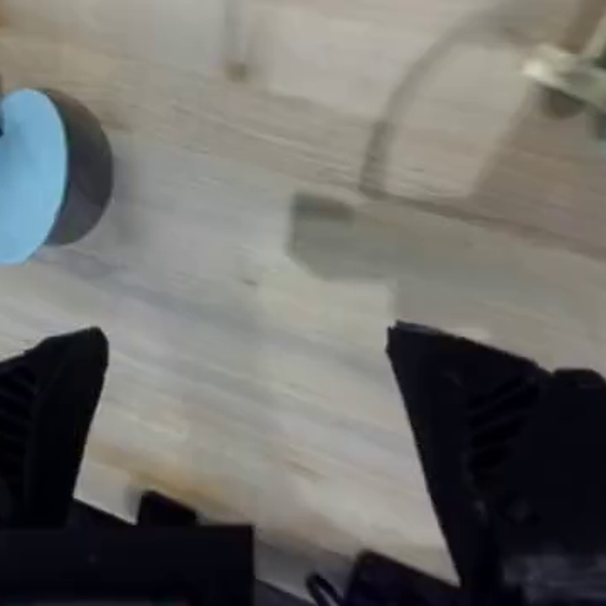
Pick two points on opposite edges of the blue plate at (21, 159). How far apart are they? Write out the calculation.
Real span ≈ 11.4 cm
Opposite edges: (14, 264), (26, 89)
Span in the image = √((26 − 14)² + (264 − 89)²) = 175 px
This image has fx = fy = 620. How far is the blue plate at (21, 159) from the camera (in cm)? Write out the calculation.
Distance = focal length × real span / span in the image = 620 × 11.4 / 175 = 40.4 cm
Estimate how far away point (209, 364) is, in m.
0.435
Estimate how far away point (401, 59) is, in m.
0.334
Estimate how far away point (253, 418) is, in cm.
43.6
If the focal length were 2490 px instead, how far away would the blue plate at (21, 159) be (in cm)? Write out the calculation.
Distance = focal length × real span / span in the image = 2490 × 11.4 / 175 = 162.2 cm
